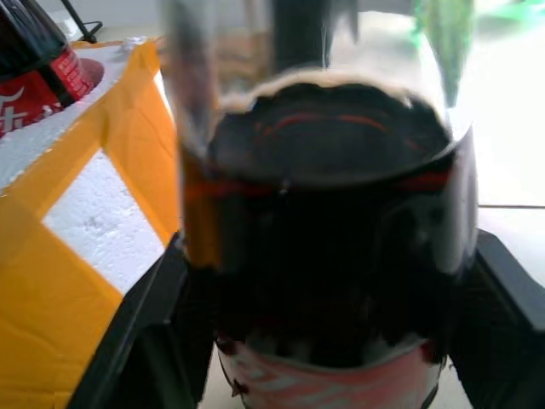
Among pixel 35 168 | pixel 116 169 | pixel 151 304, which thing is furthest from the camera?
pixel 116 169

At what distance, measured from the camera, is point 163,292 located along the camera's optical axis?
62 millimetres

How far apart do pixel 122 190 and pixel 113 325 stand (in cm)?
9.3

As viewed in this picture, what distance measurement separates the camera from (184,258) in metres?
0.069

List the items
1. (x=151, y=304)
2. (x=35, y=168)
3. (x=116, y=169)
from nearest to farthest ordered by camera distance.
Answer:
(x=151, y=304), (x=35, y=168), (x=116, y=169)

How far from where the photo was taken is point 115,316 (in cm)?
6.0

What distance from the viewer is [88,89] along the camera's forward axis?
141mm

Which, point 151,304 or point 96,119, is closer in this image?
point 151,304

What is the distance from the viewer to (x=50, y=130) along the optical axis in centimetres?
11.8

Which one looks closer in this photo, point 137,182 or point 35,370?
point 35,370

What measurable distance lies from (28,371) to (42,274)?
0.097 feet

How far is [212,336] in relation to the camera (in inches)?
2.81

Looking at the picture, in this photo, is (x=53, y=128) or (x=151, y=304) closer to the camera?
(x=151, y=304)

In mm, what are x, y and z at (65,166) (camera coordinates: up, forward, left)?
(13, 113, 69)

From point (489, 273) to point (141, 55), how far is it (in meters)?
0.159

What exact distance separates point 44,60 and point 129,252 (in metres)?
0.081

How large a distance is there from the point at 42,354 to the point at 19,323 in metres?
0.015

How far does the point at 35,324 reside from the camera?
0.336ft

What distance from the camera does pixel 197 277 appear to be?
66 mm

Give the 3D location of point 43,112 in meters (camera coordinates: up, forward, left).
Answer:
(0.035, 0.127, 0.087)

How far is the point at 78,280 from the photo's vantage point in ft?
0.391

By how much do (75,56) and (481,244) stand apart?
0.159 metres

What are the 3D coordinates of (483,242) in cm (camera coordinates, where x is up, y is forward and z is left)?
(-0.8, 7.0, -4.5)
